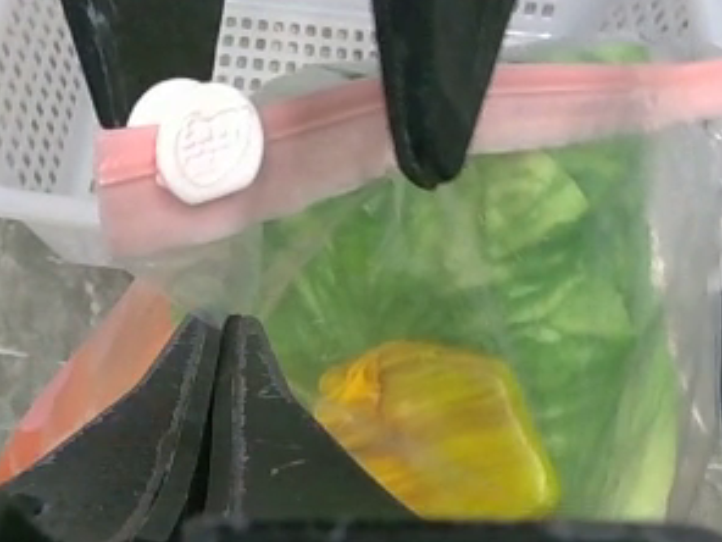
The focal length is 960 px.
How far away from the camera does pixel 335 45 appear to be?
0.563 meters

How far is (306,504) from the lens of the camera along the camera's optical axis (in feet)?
0.259

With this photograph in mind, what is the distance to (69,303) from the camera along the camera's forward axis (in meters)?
0.454

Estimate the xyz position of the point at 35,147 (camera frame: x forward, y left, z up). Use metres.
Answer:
(0.441, 0.155, 0.059)

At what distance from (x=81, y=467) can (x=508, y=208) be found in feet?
0.404

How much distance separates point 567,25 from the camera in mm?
576

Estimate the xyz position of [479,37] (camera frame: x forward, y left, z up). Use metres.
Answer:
(0.120, -0.015, 0.029)

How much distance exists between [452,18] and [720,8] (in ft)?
1.317

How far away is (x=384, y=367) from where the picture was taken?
0.629 feet

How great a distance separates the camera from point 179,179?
0.130 metres

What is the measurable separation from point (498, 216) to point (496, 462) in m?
0.048

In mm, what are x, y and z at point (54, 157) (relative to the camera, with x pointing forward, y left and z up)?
(464, 153, 57)

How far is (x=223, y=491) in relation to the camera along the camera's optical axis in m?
0.082

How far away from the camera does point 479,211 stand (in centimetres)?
19.3

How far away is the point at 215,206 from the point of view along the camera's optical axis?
5.36 inches
